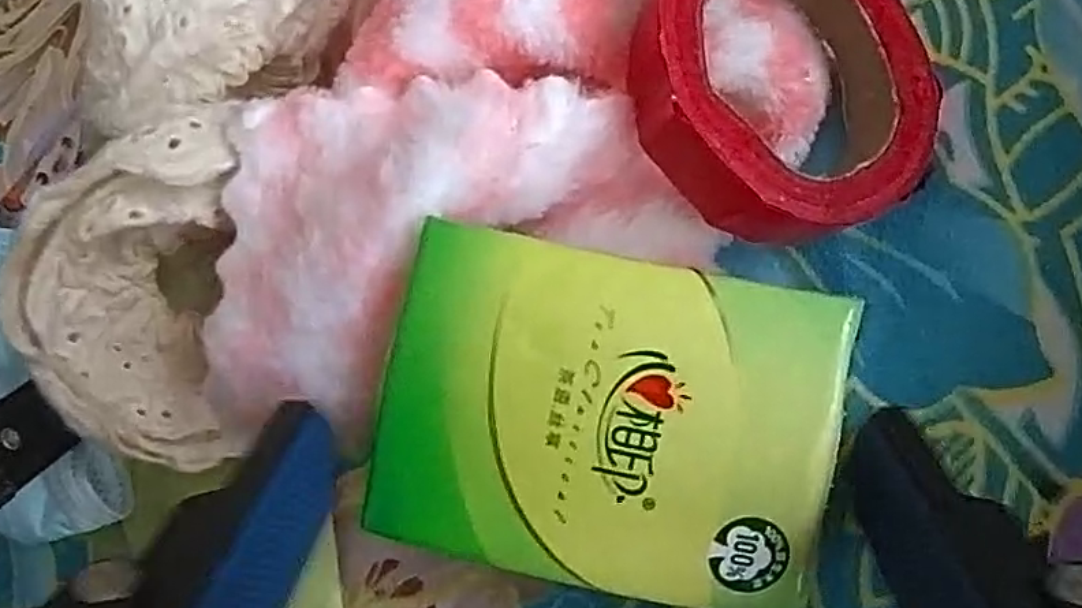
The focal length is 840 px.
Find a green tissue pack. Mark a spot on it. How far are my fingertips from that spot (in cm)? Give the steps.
Where the fingertips would meet: at (591, 419), depth ≈ 12.9 cm
Green tissue pack: at (596, 421), depth ≈ 10.6 cm
Forward = object depth - fingertip depth = 10.6 - 12.9 = -2.3 cm
Right of the fingertips ≈ 0.0 cm
Down from the fingertips ≈ -0.6 cm
Straight-line distance = √(forward² + right² + down²) = √((-2.3)² + 0.0² + (-0.6)²) = 2.4 cm
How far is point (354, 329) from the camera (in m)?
0.118
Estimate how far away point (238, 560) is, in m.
0.081
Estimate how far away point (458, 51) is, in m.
0.131
